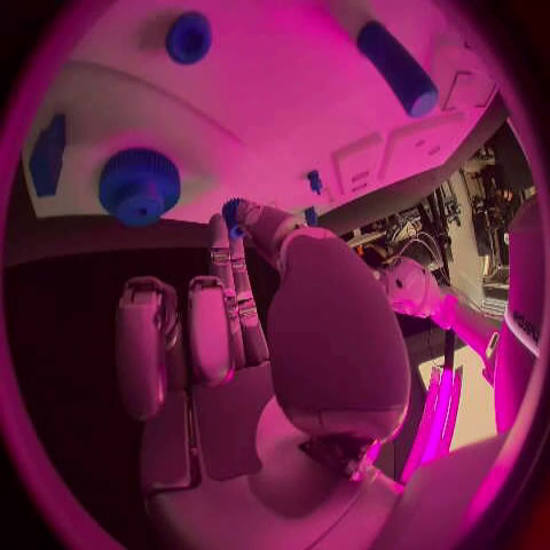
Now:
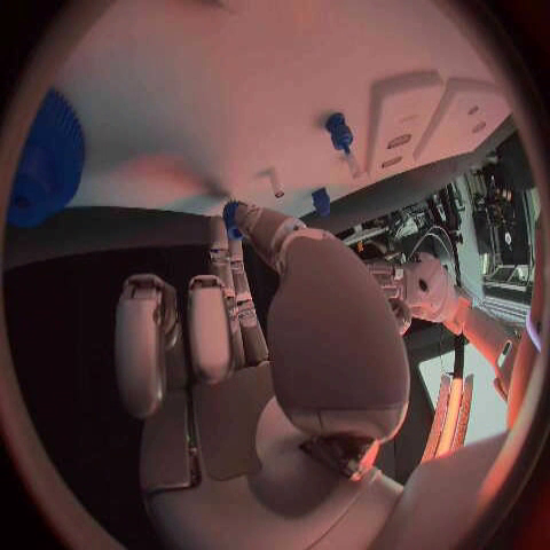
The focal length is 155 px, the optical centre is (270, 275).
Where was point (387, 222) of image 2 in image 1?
[385, 227]
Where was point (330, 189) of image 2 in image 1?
[317, 207]
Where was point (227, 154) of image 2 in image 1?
[248, 196]
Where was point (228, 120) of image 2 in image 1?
[250, 182]
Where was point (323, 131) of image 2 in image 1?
[304, 180]
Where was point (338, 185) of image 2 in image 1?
[320, 206]
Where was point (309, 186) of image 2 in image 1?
[299, 206]
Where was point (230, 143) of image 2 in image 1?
[250, 191]
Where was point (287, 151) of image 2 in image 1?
[282, 192]
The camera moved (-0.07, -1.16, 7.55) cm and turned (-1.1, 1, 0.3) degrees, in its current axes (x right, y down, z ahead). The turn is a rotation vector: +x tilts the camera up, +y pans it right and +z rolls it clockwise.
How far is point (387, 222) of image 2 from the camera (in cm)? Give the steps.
In image 1: (385, 227)
Lens distortion: too large to triangulate
Estimated depth ≈ 113.9 cm
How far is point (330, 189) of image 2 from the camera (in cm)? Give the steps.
In image 1: (317, 207)
Lens distortion: too large to triangulate
Estimated depth ≈ 17.9 cm
